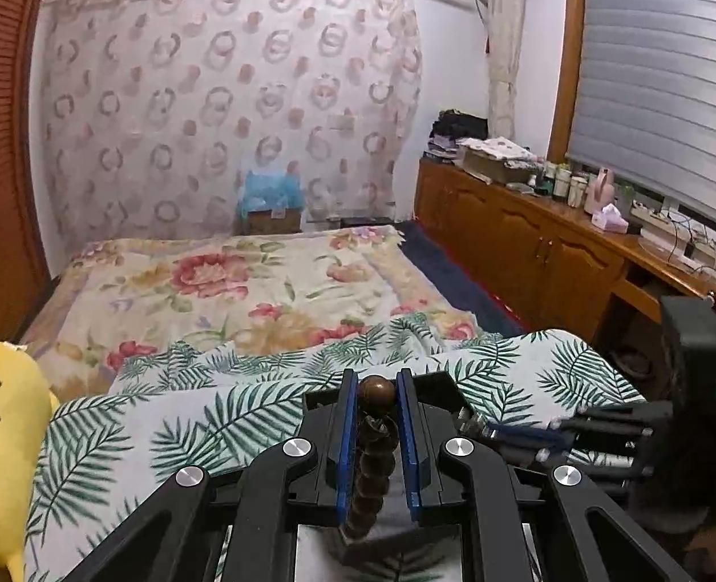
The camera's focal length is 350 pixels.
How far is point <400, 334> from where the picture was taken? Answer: That's 75.2 centimetres.
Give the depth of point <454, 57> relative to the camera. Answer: Roughly 190.8 centimetres from the viewpoint.
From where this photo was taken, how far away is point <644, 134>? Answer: Its depth is about 115.2 centimetres.
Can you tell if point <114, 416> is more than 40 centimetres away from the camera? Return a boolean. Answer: False
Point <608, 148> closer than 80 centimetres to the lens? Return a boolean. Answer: False
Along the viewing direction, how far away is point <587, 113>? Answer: The camera is 144.4 centimetres from point <587, 113>.
